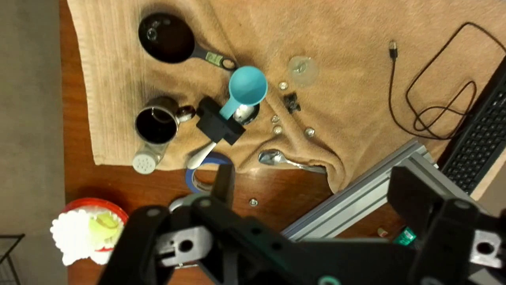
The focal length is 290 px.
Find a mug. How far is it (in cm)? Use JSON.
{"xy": [151, 120], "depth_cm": 55.4}
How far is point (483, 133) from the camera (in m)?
0.648
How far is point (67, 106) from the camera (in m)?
0.562
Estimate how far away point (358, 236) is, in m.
0.780
